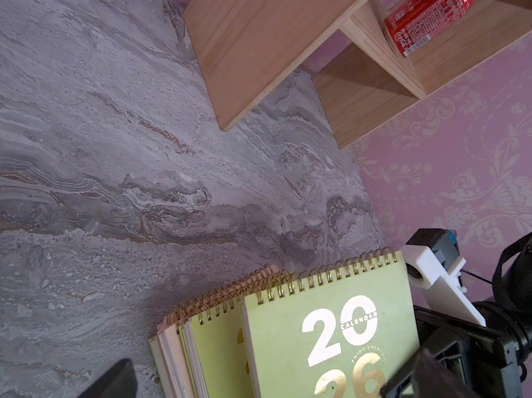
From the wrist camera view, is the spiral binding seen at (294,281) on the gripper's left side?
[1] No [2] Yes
1
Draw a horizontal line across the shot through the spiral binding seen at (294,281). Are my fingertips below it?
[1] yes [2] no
1
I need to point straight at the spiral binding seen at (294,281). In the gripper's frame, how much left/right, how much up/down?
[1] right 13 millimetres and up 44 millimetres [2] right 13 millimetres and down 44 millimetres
2
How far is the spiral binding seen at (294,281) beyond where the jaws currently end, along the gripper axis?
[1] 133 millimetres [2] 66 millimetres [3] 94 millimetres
3
